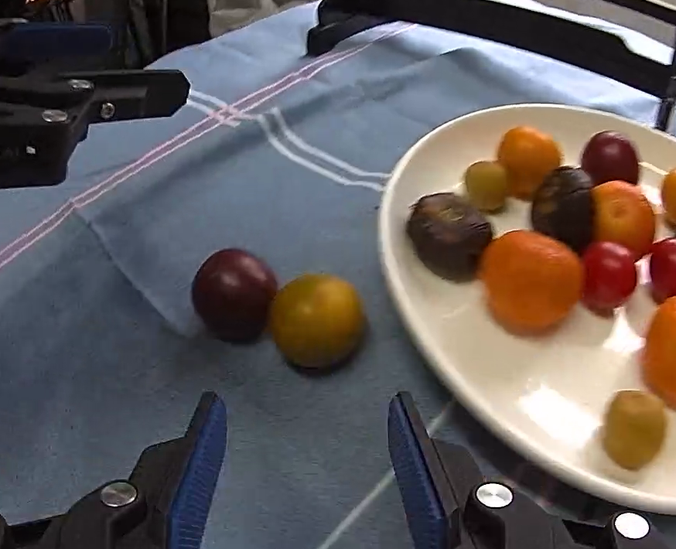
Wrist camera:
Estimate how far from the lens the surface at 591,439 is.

Around 15.8 cm.

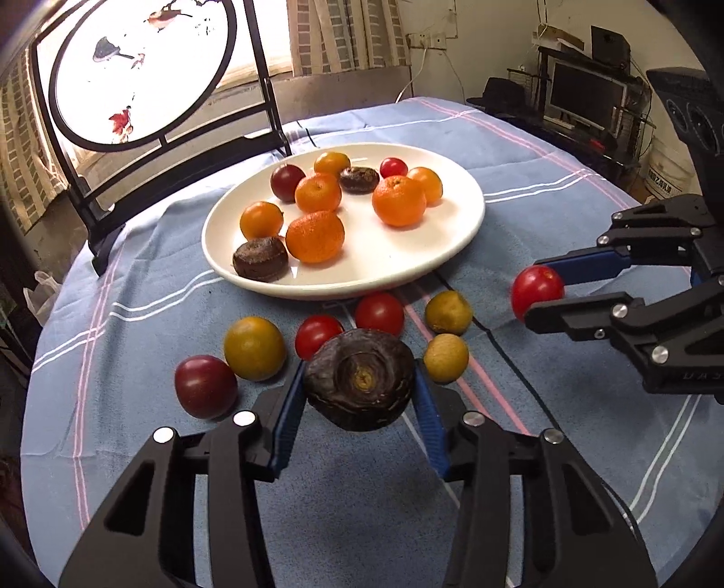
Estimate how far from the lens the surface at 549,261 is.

Around 12.4 cm.

